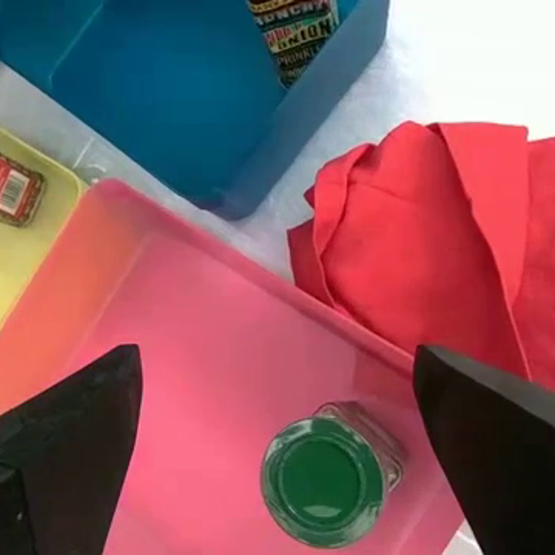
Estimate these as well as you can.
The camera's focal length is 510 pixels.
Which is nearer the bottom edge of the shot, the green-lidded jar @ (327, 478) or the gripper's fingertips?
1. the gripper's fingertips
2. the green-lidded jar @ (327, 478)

2

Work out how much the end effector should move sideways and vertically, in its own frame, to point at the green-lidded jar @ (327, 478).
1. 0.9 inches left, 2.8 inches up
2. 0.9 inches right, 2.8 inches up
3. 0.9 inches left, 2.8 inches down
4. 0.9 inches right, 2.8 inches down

4

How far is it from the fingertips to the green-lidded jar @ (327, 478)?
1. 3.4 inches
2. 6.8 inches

1

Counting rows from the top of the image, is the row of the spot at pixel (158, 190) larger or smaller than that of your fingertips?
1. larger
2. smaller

2

